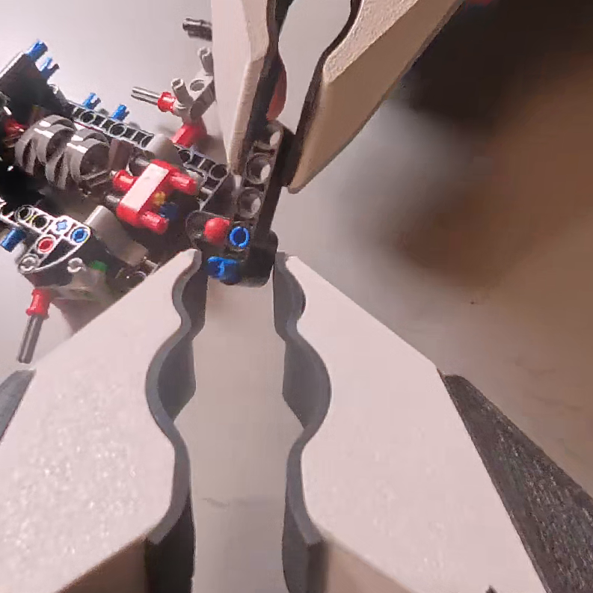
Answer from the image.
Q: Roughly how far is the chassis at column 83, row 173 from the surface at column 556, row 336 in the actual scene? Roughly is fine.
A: 6 in
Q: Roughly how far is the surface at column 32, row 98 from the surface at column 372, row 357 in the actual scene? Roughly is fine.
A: 7 in
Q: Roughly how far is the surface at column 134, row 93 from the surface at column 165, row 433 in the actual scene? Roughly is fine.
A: 7 in
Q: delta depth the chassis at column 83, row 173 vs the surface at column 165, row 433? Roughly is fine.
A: 4 in
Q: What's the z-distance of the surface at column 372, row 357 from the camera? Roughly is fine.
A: 4 in
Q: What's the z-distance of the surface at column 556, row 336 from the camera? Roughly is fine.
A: 7 in
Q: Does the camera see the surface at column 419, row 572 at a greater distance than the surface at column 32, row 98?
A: no
